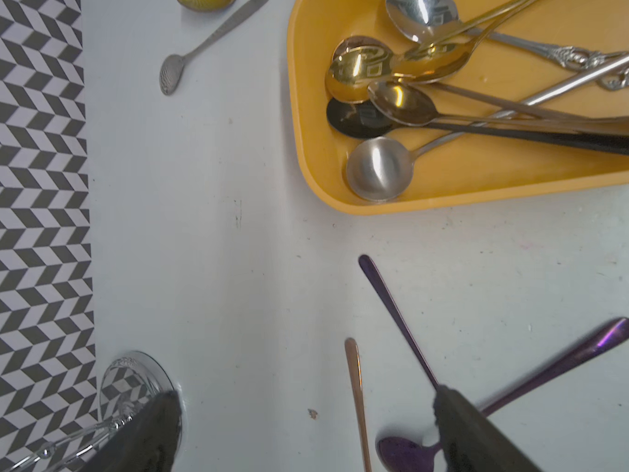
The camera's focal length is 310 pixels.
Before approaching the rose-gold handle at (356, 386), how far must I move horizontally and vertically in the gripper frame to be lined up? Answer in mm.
The in-plane displacement from the gripper axis to the rose-gold handle at (356, 386) amounts to 59 millimetres to the right and 167 millimetres down.
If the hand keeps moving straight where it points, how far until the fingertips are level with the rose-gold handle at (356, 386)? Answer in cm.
Around 13.0 centimetres to go.
